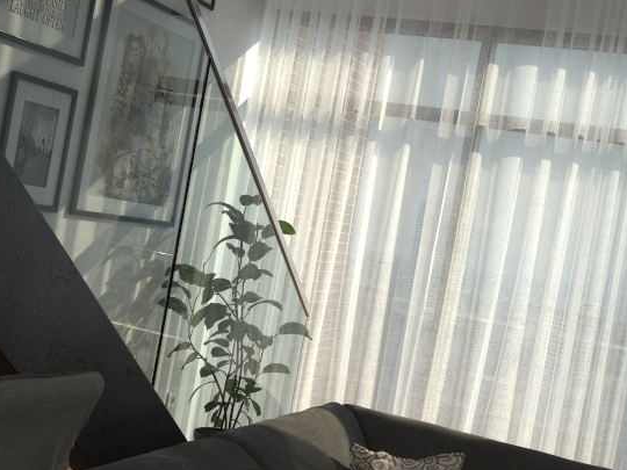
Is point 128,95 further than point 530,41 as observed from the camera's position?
No

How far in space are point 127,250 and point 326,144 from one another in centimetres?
293

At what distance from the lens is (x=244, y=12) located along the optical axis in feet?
17.6

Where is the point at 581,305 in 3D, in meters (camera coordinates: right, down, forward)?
(1.22, 0.32, 4.81)

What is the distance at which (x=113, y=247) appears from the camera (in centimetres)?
244

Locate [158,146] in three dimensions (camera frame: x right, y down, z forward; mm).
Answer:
(-388, -221, 2557)

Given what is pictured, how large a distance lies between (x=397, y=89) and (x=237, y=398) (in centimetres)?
232

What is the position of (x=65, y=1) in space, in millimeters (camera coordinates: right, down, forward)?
(-517, -487, 2113)

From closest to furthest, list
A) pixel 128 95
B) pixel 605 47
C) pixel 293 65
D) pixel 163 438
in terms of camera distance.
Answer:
pixel 128 95, pixel 163 438, pixel 605 47, pixel 293 65

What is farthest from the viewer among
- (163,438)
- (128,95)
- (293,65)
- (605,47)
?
(293,65)

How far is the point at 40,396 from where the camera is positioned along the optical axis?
1.92 metres

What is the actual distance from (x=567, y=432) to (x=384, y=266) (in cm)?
117

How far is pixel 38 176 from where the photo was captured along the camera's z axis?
2.13 metres

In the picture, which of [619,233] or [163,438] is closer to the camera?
[163,438]

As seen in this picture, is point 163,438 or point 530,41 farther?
point 530,41

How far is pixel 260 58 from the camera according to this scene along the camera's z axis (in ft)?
17.7

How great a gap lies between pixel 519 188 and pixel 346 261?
95 cm

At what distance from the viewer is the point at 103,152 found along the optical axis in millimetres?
2336

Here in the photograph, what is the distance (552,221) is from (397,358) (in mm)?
1019

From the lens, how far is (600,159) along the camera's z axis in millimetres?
4778

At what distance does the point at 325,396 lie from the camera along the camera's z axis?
521 centimetres

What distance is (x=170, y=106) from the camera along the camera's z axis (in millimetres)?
2575

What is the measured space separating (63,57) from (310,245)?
10.7 feet
